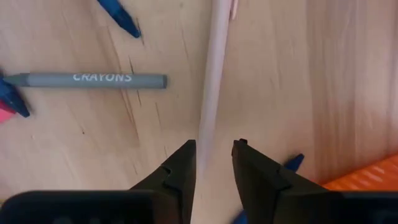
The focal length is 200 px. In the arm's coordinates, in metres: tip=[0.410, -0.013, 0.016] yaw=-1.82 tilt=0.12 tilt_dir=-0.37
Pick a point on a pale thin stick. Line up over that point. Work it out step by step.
Pale thin stick: pixel (211, 93)
Going straight down, the gripper lands at: (213, 135)
Error right in the image ≈ -0.002 m
Error up in the image ≈ 0.027 m
Image right, in the arm's axes = (cos(yaw), sin(yaw)) = (cos(-1.82), sin(-1.82)) = (-0.247, -0.969)
Image up, in the arm's axes = (-sin(yaw), cos(yaw)) = (0.969, -0.247)
Move = error right × image right + error up × image up = -0.002 × (-0.247, -0.969) + 0.027 × (0.969, -0.247) = (0.027, -0.005) m
Target = tip + move = (0.410, -0.013) + (0.027, -0.005) = (0.437, -0.018) m
Length of the move = √(0.027² + (-0.005)²) = 0.027 m
Already lined up (within 0.02 m)? 0.027 ≥ 0.02, so no
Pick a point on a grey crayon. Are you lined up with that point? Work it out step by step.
Grey crayon: pixel (93, 79)
Going straight down, the gripper lands at: (213, 135)
Error right in the image ≈ -0.069 m
Error up in the image ≈ 0.036 m
Image right, in the arm's axes = (cos(yaw), sin(yaw)) = (cos(-1.82), sin(-1.82)) = (-0.247, -0.969)
Image up, in the arm's axes = (-sin(yaw), cos(yaw)) = (0.969, -0.247)
Move = error right × image right + error up × image up = -0.069 × (-0.247, -0.969) + 0.036 × (0.969, -0.247) = (0.052, 0.058) m
Target = tip + move = (0.410, -0.013) + (0.052, 0.058) = (0.462, 0.045) m
Length of the move = √(0.052² + 0.058²) = 0.078 m
Lined up (within 0.02 m)? 0.078 ≥ 0.02, so no
